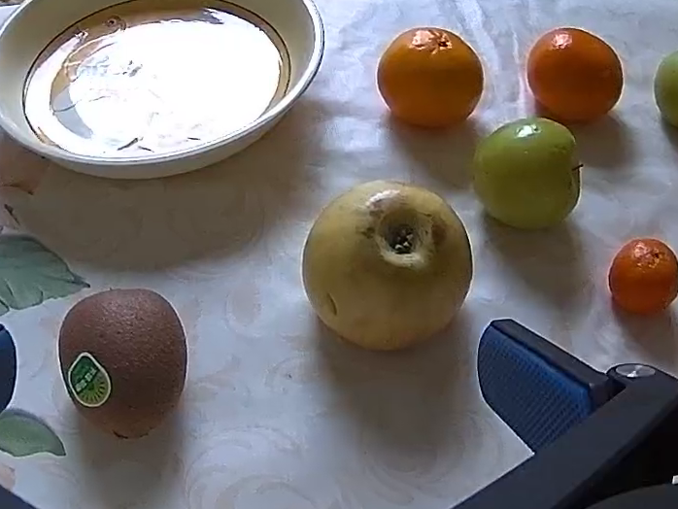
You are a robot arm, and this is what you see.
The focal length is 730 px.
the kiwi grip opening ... 5.0 cm
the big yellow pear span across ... 6.9 cm
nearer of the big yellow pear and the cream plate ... The big yellow pear
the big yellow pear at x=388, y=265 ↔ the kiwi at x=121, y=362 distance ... 10.7 cm
